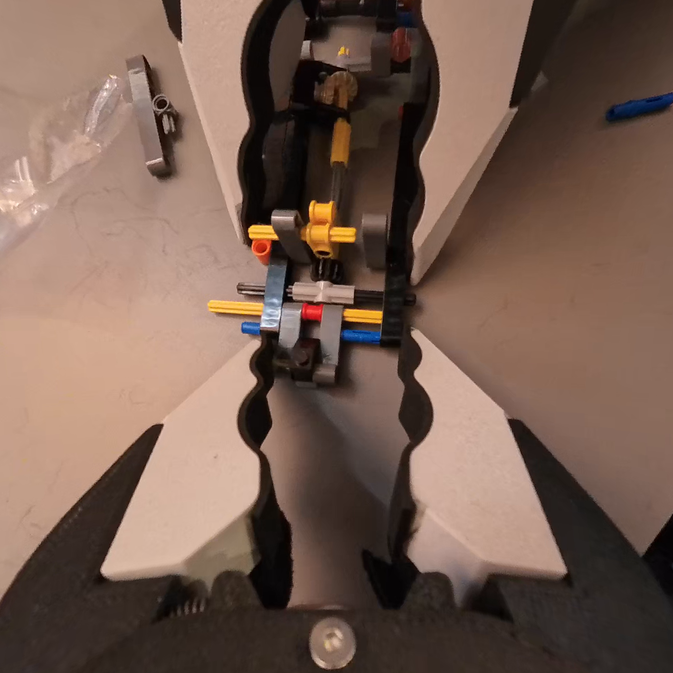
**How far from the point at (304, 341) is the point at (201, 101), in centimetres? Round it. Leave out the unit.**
8

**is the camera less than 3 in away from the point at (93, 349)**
No.

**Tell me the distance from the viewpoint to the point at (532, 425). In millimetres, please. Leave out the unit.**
143

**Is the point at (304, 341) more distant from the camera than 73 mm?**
Yes.

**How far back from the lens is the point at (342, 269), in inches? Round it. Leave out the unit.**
6

